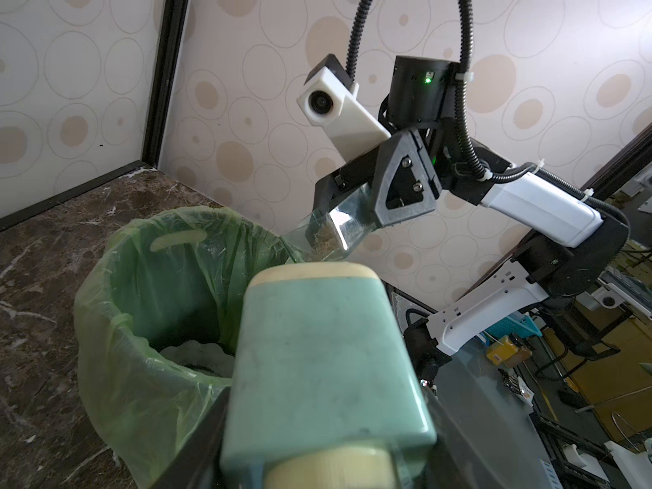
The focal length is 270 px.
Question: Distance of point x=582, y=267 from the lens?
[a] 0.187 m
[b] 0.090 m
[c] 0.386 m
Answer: [c] 0.386 m

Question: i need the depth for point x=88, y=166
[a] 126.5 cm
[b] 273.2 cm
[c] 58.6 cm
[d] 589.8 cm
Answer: [c] 58.6 cm

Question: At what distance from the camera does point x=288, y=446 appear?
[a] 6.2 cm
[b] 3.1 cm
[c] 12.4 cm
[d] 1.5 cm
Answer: [a] 6.2 cm

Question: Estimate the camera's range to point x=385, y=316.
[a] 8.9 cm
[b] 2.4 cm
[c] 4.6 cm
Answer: [a] 8.9 cm

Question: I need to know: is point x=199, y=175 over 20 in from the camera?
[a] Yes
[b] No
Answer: [a] Yes

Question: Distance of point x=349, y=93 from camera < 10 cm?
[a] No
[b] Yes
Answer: [a] No

